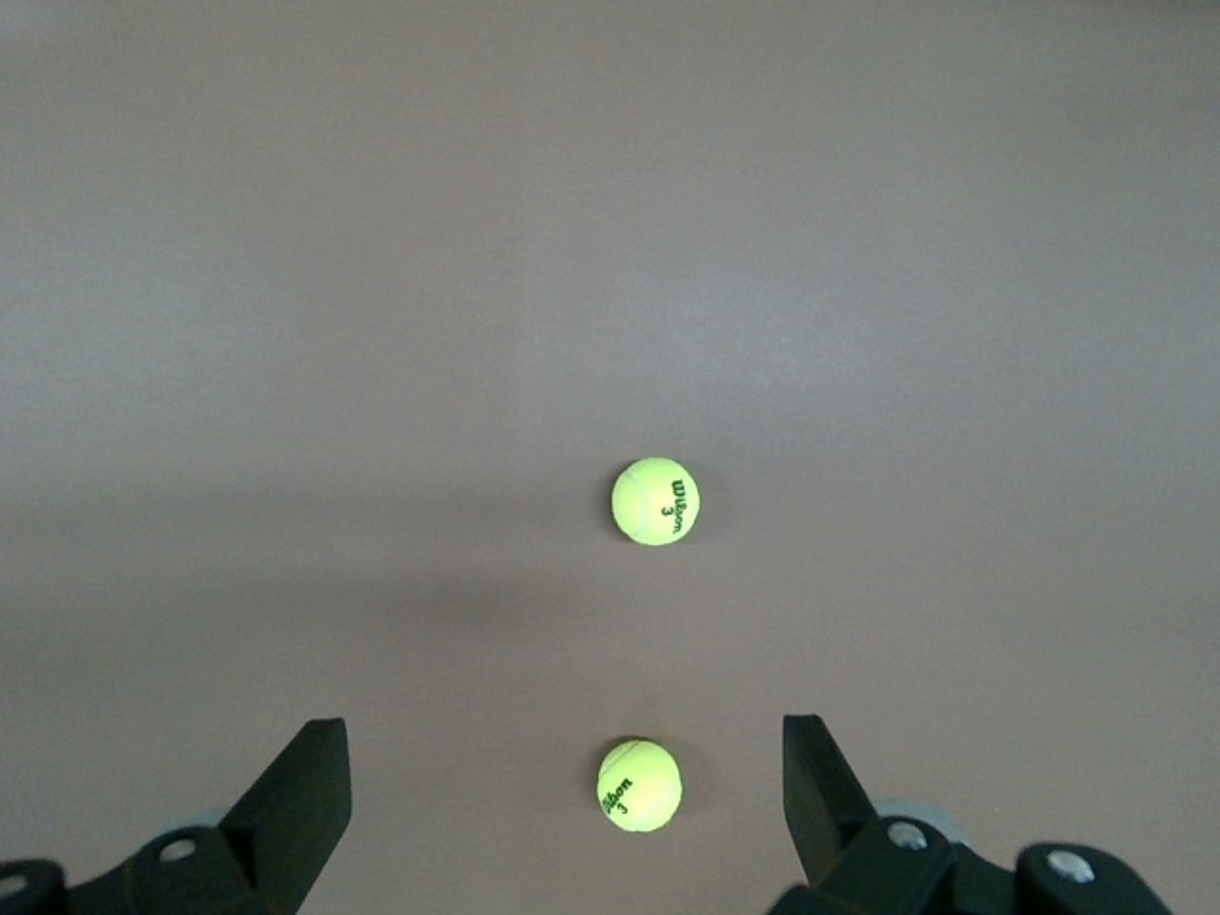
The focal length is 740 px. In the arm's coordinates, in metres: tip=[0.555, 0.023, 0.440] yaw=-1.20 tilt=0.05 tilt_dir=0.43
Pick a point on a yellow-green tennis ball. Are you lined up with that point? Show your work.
Yellow-green tennis ball: at (654, 500)
Where the gripper would land: (598, 498)
Error right in the image ≈ 0.043 m
Error up in the image ≈ 0.005 m
Image right, in the arm's axes = (cos(yaw), sin(yaw)) = (cos(-1.20), sin(-1.20)) = (0.362, -0.932)
Image up, in the arm's axes = (-sin(yaw), cos(yaw)) = (0.932, 0.362)
Move = error right × image right + error up × image up = 0.043 × (0.362, -0.932) + 0.005 × (0.932, 0.362) = (0.020, -0.038) m
New position = tip + move = (0.555, 0.023) + (0.020, -0.038) = (0.575, -0.015) m
Distance to move = √(0.020² + (-0.038)²) = 0.043 m
Lined up (within 0.02 m)? 0.043 ≥ 0.02, so no
